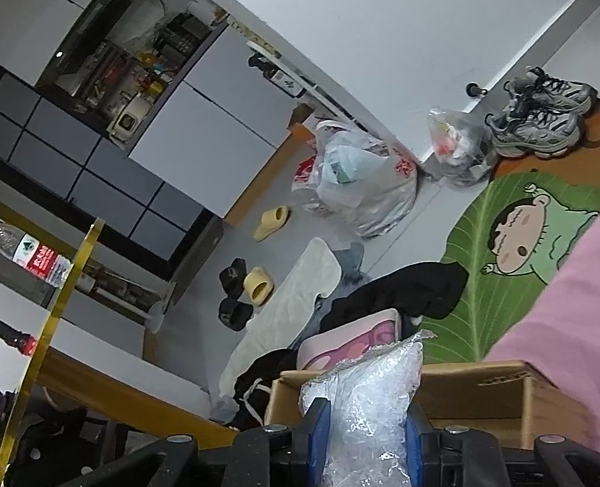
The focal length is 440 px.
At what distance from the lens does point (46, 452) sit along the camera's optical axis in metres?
0.916

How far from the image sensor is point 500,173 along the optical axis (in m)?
1.019

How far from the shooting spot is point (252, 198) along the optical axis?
2.373 metres

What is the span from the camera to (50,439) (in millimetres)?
956

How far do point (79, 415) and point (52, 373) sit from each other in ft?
1.775

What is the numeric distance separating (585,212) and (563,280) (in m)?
0.642

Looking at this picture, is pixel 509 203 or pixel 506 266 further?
pixel 509 203

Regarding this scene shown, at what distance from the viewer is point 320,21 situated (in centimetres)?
100.3

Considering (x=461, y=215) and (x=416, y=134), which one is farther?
(x=416, y=134)

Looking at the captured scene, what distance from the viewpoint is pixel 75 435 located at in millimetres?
1042

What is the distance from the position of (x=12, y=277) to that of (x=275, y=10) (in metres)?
2.137

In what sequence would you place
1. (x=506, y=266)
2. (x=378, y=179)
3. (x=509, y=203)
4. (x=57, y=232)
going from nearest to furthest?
(x=506, y=266), (x=509, y=203), (x=378, y=179), (x=57, y=232)

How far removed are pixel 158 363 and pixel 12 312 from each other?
1292 millimetres

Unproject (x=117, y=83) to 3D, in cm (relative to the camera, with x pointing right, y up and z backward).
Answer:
(-111.3, 98.1, -237.1)

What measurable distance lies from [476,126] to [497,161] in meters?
0.107

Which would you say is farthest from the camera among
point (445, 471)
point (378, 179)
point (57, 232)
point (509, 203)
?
point (57, 232)

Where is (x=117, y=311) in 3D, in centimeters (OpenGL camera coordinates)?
(-119.2, -39.7, -266.0)

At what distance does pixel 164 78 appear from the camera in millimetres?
2301

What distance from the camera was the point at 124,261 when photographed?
9.387 feet

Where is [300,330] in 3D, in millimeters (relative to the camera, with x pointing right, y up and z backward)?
(1, -265, -1332)

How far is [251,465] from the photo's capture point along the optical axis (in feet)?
0.255

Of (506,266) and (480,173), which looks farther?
(480,173)

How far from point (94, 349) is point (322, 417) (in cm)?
151.9
